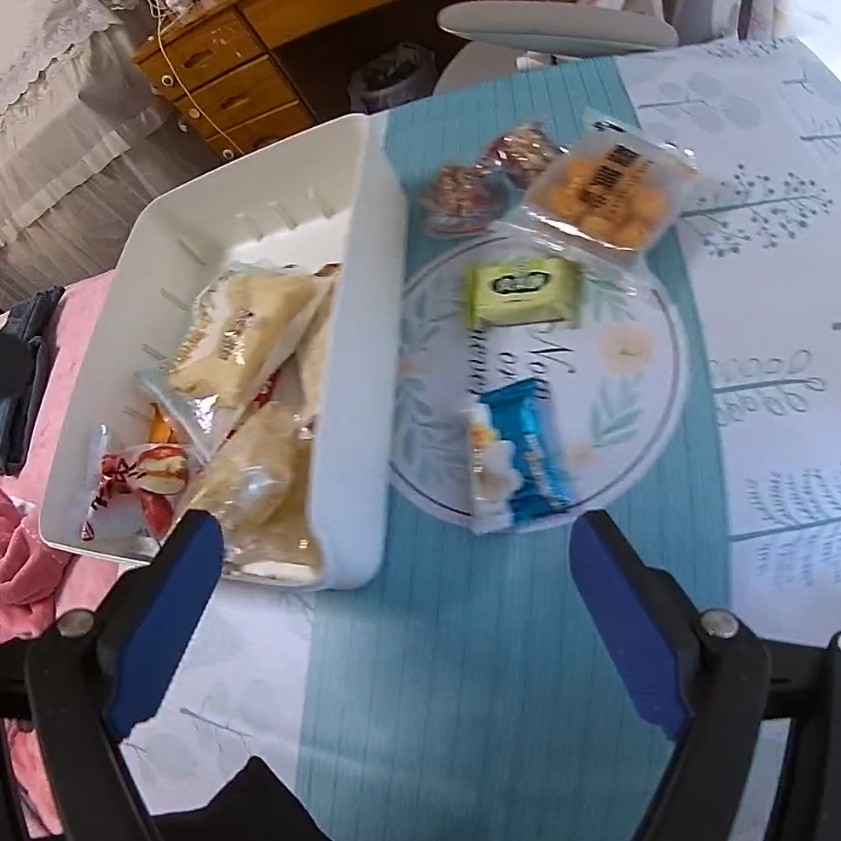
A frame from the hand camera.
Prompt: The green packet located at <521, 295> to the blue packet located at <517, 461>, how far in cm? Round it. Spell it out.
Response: Ten centimetres

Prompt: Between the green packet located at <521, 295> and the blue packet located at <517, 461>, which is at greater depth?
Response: The green packet

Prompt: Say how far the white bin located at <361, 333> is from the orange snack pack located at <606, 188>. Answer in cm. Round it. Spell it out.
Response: Seventeen centimetres

